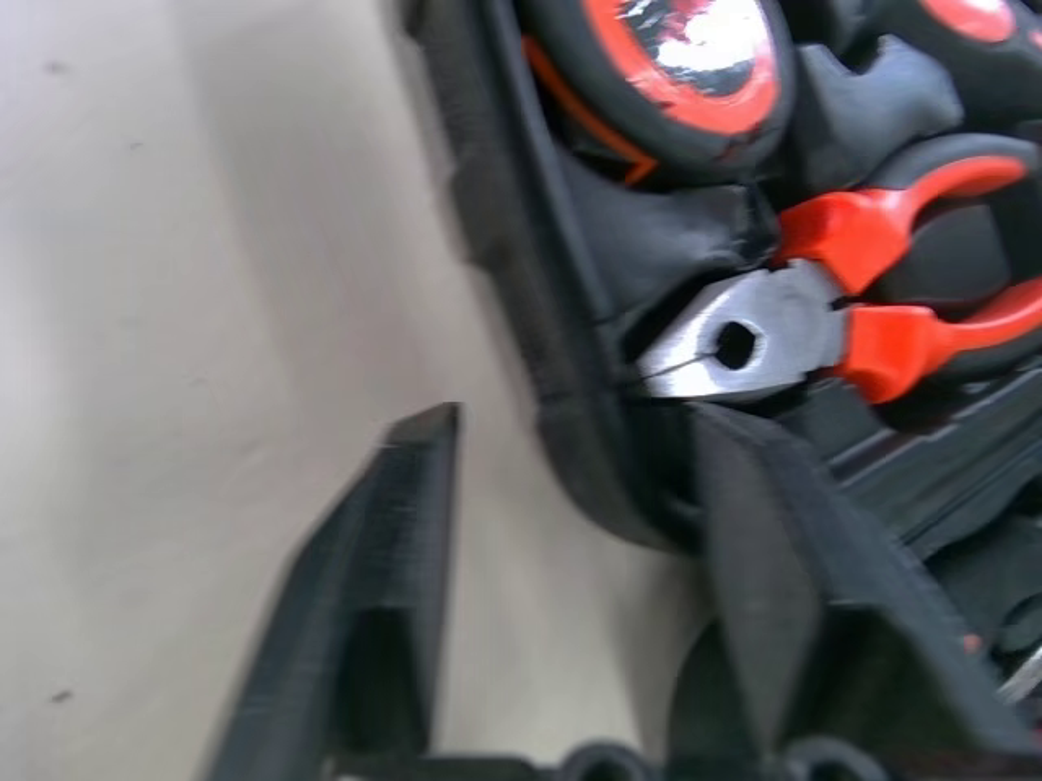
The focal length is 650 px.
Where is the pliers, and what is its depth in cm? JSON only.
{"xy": [814, 335], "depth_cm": 11.6}
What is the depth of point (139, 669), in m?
0.085
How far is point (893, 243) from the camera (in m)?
0.124
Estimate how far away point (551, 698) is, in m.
0.111
